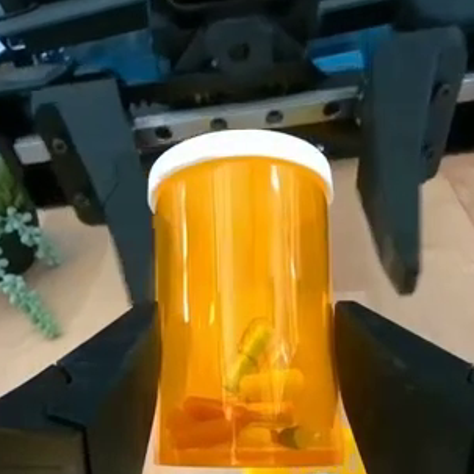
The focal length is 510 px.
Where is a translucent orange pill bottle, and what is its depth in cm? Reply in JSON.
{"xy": [243, 188], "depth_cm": 10.4}
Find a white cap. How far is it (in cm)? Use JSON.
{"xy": [232, 143], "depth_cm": 10.6}
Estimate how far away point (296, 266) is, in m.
0.10
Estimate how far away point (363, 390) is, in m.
0.09
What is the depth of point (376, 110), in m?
0.16
